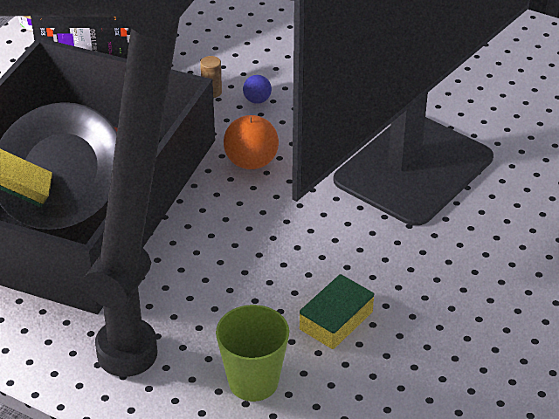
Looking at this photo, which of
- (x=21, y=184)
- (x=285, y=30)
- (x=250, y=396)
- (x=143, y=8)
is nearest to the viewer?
(x=143, y=8)

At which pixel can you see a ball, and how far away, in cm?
(257, 89), 201.5 cm

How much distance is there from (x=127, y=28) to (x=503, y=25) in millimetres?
602

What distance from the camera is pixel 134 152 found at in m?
1.361

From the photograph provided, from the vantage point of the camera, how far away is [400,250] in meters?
1.797

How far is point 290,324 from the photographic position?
5.548ft

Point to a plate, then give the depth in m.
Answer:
(69, 159), 1.830 m

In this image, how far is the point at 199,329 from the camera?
168.4cm

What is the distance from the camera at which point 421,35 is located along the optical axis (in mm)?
1735

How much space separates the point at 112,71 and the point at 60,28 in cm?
15.1

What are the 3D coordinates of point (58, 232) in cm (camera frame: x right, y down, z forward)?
(-31.9, 3.4, 181.8)

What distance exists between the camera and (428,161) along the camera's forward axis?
6.315 feet

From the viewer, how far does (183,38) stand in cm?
218.3

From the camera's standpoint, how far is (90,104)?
201.5 centimetres

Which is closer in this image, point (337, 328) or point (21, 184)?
point (337, 328)

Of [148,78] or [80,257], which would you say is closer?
[148,78]

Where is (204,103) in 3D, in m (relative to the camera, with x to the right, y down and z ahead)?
(-0.113, -0.160, 1.891)

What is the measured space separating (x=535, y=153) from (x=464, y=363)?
0.457 metres

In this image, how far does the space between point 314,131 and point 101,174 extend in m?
0.364
